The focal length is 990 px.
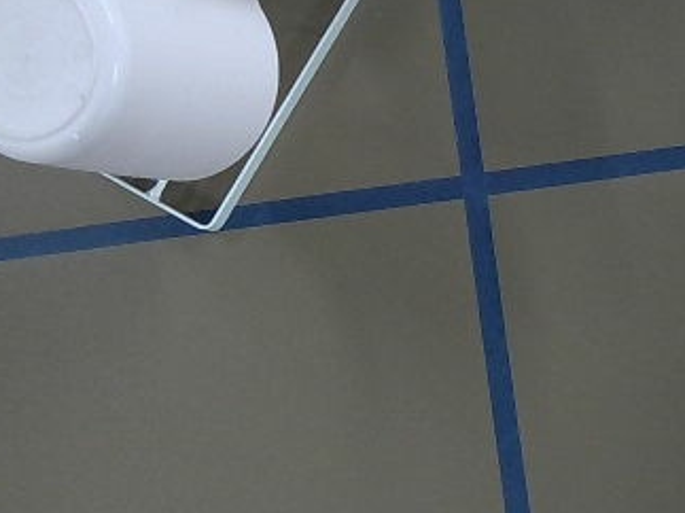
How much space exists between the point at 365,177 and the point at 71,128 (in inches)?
6.68

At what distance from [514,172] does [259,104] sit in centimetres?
13.0

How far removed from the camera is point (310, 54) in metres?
0.423

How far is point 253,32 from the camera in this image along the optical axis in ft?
1.050

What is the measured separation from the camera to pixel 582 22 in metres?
0.408

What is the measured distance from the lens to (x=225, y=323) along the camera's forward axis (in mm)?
423

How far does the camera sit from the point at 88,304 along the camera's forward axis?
431 millimetres

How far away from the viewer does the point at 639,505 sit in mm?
397

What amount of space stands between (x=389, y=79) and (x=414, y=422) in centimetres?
14.4

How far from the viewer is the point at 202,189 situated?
0.426 meters

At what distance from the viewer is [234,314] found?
0.423 m

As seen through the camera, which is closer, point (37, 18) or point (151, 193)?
point (37, 18)

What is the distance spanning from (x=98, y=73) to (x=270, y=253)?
166mm

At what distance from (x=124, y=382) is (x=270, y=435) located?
65 millimetres

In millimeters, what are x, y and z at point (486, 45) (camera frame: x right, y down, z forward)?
(61, -90, 413)

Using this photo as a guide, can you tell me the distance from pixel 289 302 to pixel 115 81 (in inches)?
6.70

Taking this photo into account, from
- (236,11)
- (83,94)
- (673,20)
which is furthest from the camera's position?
(673,20)

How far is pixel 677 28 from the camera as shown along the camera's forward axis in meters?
0.403

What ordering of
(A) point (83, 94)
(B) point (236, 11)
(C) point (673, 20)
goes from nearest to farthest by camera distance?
1. (A) point (83, 94)
2. (B) point (236, 11)
3. (C) point (673, 20)

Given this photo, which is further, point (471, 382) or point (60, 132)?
point (471, 382)

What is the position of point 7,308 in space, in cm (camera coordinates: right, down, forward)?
(-14.0, 2.1, 43.5)

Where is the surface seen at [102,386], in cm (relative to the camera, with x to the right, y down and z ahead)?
(-9.9, 5.4, 42.9)

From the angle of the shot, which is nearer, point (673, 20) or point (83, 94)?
point (83, 94)
